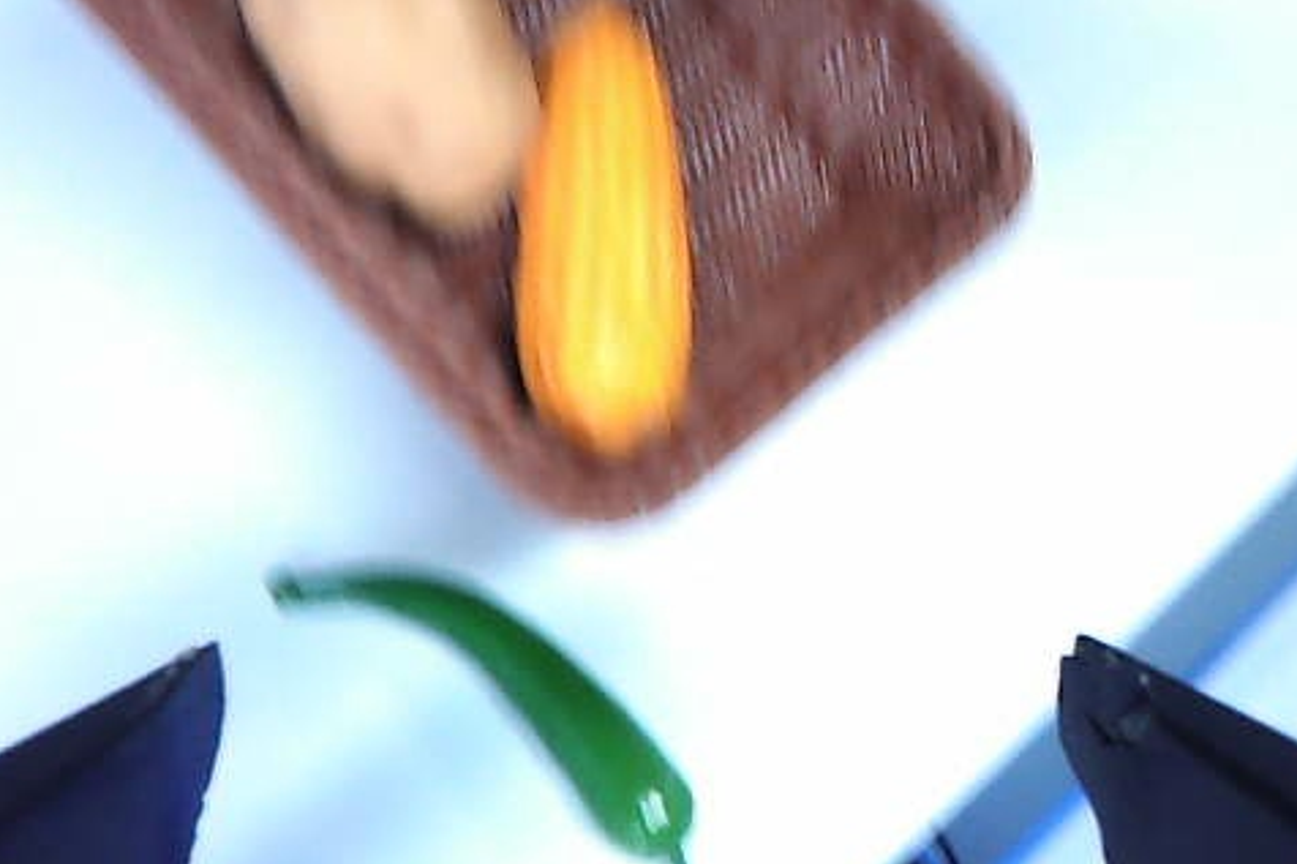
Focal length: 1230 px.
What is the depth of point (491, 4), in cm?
34.6
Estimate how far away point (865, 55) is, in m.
0.400
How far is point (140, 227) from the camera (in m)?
0.462
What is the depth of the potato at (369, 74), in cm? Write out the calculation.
Physical size ≈ 6.4 cm
Endpoints: (295, 117), (496, 2)
Apparent size = sqrt((496 - 295)^2 + (117 - 2)^2) = 232 px
Distance from the camera = focal length * physical size / apparent size = 1230 * 6.4 / 232 = 33.9 cm
